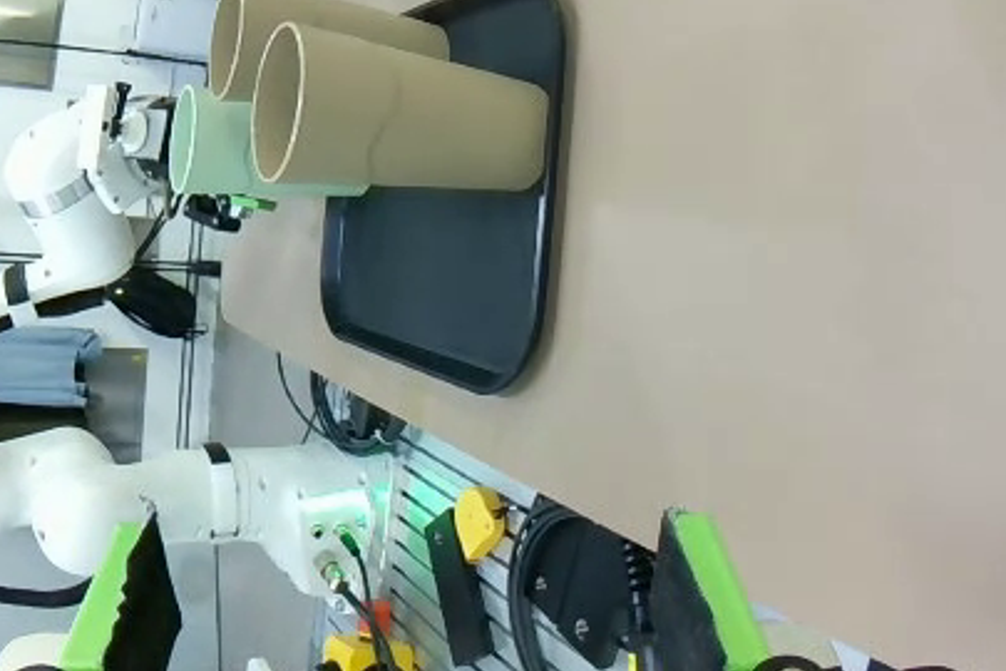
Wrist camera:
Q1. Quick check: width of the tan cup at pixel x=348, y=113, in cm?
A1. 7.2 cm

